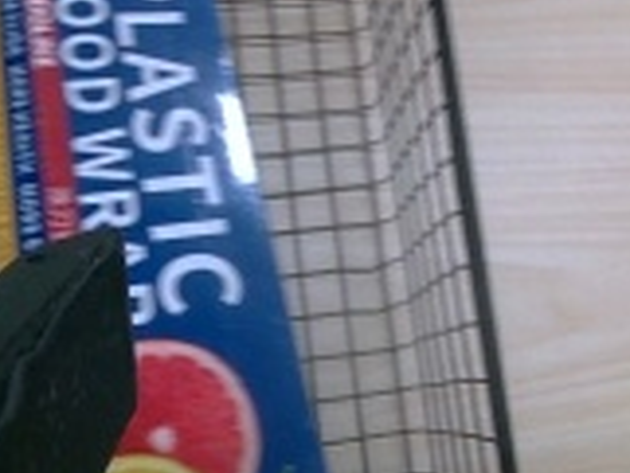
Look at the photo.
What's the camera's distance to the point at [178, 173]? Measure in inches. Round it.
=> 6 in
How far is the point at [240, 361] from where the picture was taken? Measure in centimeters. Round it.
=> 15 cm
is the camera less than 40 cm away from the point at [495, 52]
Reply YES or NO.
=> YES
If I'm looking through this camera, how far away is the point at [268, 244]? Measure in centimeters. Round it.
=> 16 cm
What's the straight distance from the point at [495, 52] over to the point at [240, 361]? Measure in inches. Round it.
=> 7 in
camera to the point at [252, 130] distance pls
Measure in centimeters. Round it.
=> 27 cm
